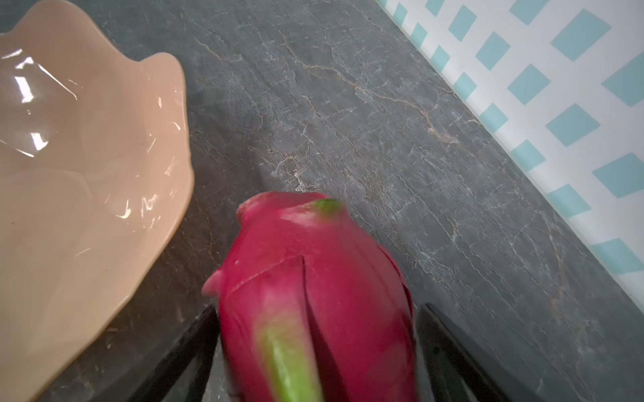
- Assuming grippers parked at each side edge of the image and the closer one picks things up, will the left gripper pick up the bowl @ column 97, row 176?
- Yes.
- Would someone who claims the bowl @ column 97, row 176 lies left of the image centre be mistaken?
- No.
